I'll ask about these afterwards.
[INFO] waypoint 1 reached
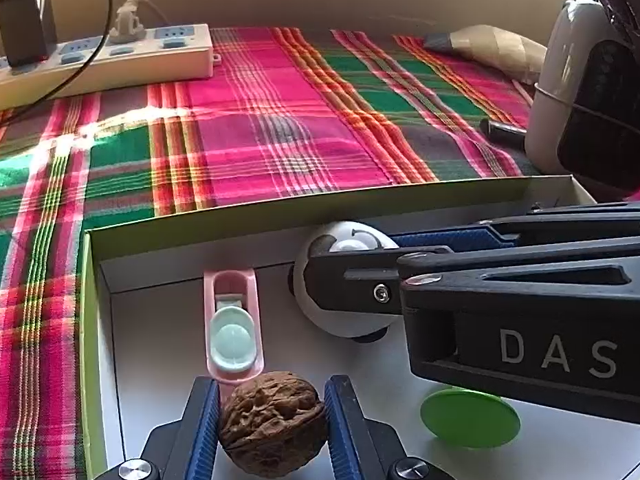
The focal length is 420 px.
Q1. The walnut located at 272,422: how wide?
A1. Probably around 2.9 cm.

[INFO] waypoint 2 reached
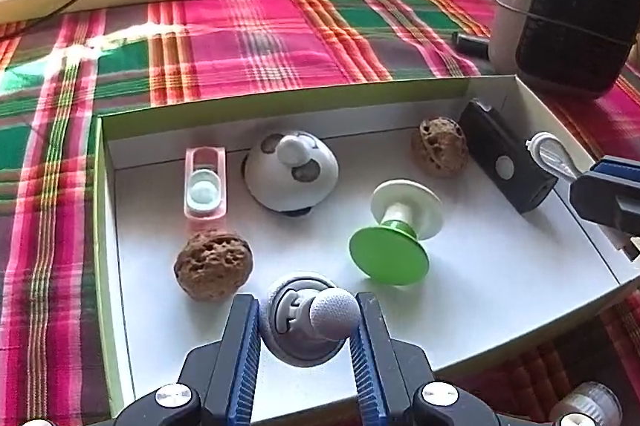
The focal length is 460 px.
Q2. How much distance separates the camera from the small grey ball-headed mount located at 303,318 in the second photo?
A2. Approximately 10.7 cm.

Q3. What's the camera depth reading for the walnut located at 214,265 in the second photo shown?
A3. About 16.1 cm.

